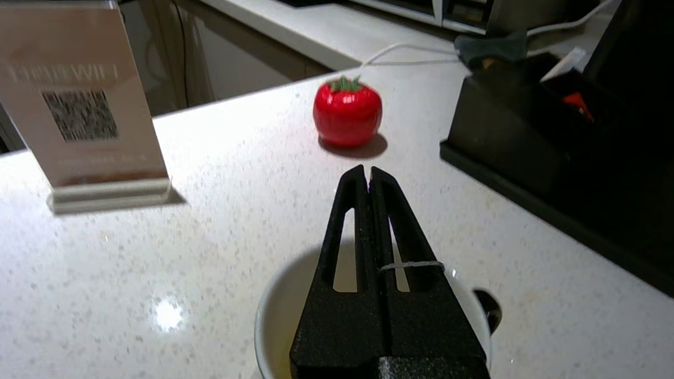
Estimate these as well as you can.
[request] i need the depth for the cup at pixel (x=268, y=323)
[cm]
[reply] 14.5
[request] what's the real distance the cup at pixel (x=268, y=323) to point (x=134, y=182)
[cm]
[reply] 25.5
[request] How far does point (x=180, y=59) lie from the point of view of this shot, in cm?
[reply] 144.1
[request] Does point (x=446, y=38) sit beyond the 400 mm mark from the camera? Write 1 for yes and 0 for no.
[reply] 1
